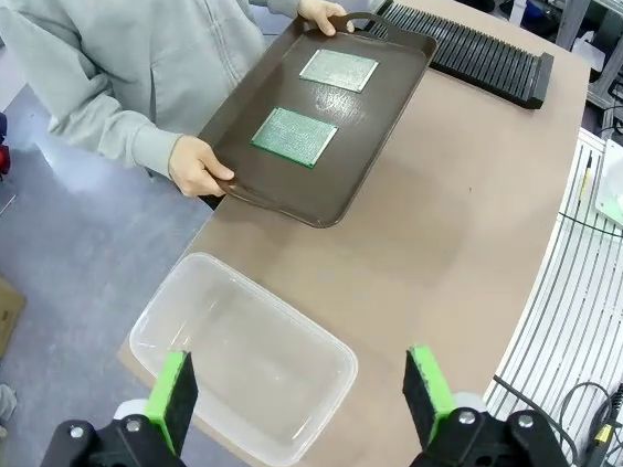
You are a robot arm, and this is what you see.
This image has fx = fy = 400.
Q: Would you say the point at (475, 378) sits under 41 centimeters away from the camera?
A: no
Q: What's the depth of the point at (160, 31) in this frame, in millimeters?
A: I'd say 541 millimeters.
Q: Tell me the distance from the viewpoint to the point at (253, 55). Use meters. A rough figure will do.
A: Close to 0.71 meters.
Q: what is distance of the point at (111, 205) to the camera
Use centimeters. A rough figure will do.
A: Roughly 185 centimeters from the viewpoint.
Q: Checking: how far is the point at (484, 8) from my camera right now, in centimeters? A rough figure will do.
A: 212 centimeters, roughly.
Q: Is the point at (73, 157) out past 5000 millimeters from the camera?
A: no
